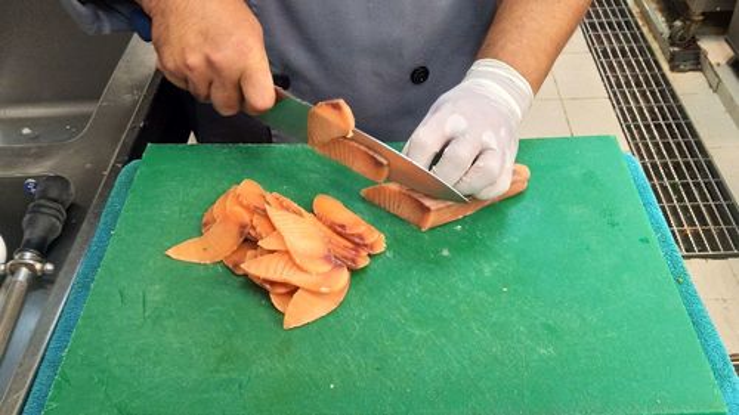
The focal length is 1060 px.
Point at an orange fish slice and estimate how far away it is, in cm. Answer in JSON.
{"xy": [294, 273], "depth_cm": 88.0}
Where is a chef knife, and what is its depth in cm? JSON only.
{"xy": [361, 138], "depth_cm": 93.3}
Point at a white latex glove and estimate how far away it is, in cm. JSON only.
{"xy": [475, 130], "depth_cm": 95.4}
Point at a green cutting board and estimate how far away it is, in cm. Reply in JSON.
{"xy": [401, 315], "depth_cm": 88.5}
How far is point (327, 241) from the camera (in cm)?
91.9
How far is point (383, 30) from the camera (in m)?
1.042
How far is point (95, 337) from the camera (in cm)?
87.1
